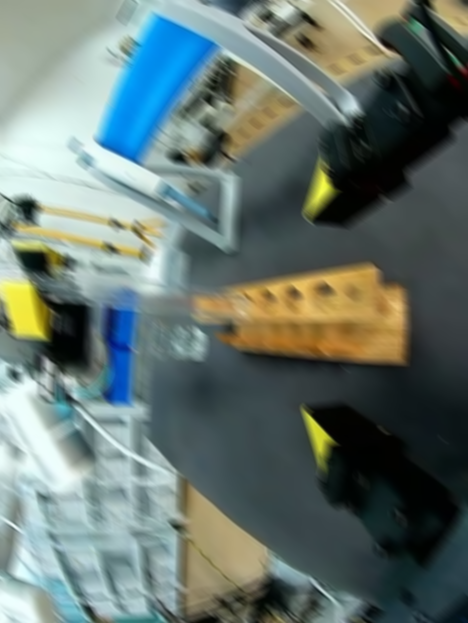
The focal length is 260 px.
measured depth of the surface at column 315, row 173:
29.9 cm.
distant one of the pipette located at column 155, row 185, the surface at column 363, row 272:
The pipette located at column 155, row 185.
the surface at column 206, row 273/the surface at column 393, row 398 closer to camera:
The surface at column 393, row 398.
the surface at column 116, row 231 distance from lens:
218.5 cm.
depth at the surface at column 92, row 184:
205.0 cm.
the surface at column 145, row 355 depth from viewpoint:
207.4 cm.
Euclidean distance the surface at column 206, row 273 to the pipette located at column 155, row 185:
23.7 cm.
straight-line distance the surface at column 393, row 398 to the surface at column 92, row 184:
278.1 cm.
